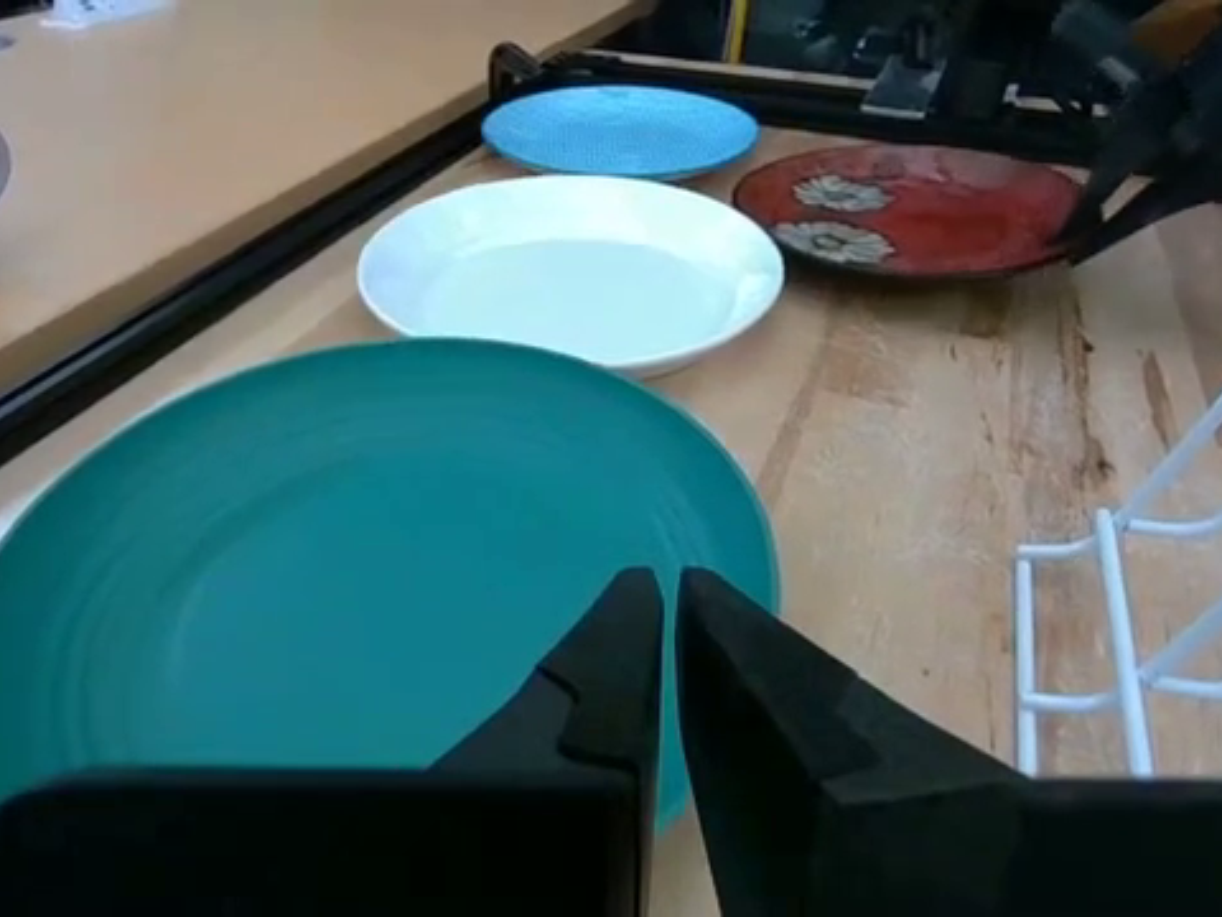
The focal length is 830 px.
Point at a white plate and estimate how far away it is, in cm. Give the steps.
Pixel: (617, 271)
Edge pixels: (377, 232), (773, 301)
Apparent size = √((773 − 377)² + (301 − 232)²) = 402 px
Real size ≈ 23.1 cm
Depth = focal length × real size ÷ apparent size = 830 × 23.1 ÷ 402 = 47.7 cm
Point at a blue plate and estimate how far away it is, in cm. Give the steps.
Pixel: (632, 131)
Edge pixels: (485, 121), (754, 141)
Apparent size = √((754 − 485)² + (141 − 121)²) = 270 px
Real size ≈ 21.1 cm
Depth = focal length × real size ÷ apparent size = 830 × 21.1 ÷ 270 = 64.9 cm
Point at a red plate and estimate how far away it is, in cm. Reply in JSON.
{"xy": [905, 212], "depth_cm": 55.6}
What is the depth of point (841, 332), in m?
0.443
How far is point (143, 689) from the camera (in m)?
0.259
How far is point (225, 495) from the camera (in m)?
0.319
